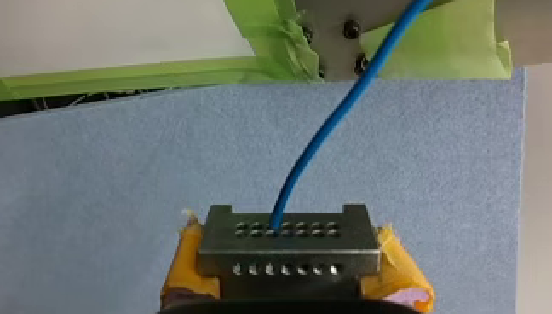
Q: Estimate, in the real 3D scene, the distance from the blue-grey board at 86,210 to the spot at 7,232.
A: 10.4 cm
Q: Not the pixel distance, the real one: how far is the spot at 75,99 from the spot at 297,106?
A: 19.8 cm
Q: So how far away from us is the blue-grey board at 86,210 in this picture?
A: 50.6 cm
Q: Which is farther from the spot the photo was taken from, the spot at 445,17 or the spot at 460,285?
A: the spot at 460,285
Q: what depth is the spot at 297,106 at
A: 40.4 cm
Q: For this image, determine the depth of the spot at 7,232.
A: 54.0 cm
